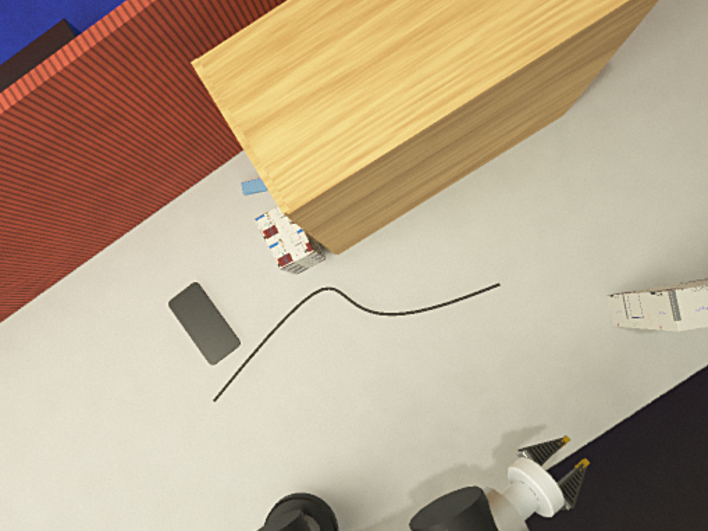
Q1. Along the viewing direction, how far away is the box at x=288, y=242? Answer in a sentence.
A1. The camera is 1.10 m from the box at x=288, y=242.

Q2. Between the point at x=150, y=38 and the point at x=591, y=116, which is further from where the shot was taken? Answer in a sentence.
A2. It would be the point at x=591, y=116.

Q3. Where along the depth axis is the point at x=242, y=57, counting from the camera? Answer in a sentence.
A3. The camera is 0.73 m from the point at x=242, y=57.

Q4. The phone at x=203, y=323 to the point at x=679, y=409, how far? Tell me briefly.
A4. 1.20 m

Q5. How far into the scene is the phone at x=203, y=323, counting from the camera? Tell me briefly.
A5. Looks like 1.27 m.

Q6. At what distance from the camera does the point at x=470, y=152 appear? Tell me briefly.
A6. Roughly 1.03 m.

